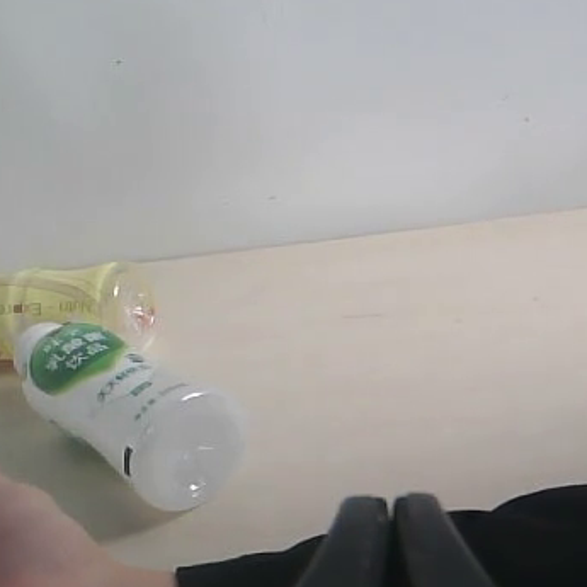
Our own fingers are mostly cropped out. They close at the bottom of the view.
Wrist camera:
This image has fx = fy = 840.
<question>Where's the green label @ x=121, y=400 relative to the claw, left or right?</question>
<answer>left</answer>
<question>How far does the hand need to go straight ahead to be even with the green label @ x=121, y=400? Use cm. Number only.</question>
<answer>26.0</answer>
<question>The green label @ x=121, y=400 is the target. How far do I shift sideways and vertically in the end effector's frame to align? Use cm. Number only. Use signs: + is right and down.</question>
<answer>-12.1, 9.9</answer>
